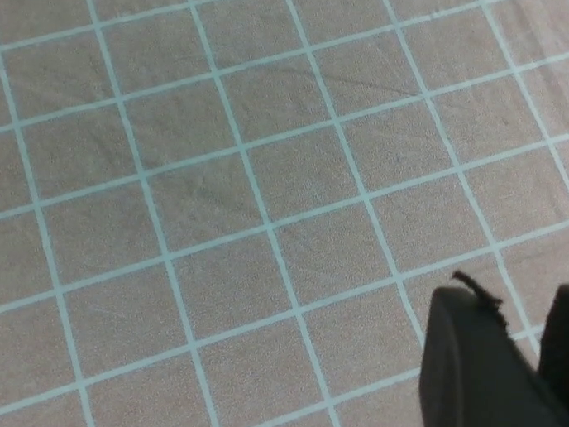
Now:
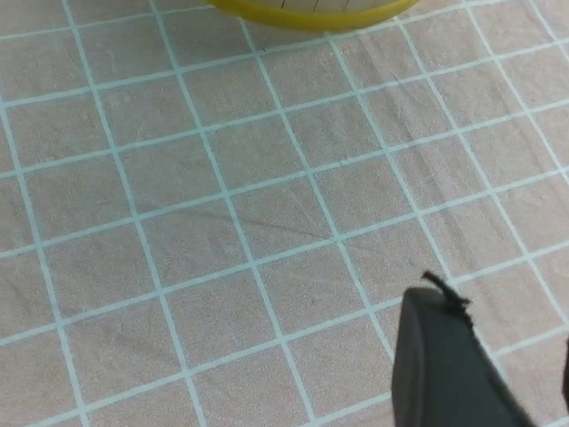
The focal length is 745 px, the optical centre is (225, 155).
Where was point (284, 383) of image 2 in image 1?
[367, 238]
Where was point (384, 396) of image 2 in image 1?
[469, 254]
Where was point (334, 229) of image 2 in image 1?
[422, 86]
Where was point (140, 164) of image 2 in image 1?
[218, 18]
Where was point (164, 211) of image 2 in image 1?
[245, 66]
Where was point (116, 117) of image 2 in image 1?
out of view
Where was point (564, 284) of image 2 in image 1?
out of view
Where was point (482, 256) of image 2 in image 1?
out of view
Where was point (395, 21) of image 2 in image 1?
out of view
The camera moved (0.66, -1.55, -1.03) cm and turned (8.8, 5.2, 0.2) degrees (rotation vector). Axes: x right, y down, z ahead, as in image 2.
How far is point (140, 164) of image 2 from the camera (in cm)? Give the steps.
Match in image 1: (218, 18)
Lens distortion: small
Without the rotation = (218, 18) rotated by (-8.8, -5.2, -0.2) degrees = (150, 134)
Shift in y = 134 - 164 = -30 px
Pixels from centre = 134 - 155 = -21 px
Depth = (focal length × move down - pixels from centre × move ahead) / shift = (745 × (-1.55) - (-21) × (-1.03)) / (-30) = (-1154.75 - 21.63) / (-30) = -1176.38 / (-30) = 39.2 cm
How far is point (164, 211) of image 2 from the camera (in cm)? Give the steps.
Match in image 1: (245, 66)
Lens distortion: small
Without the rotation = (245, 66) rotated by (-8.8, -5.2, -0.2) degrees = (177, 181)
Shift in y = 181 - 211 = -30 px
Pixels from centre = 181 - 155 = 26 px
Depth = (focal length × move down - pixels from centre × move ahead) / shift = (745 × (-1.55) - 26 × (-1.03)) / (-30) = (-1154.75 - (-26.78)) / (-30) = -1127.97 / (-30) = 37.6 cm
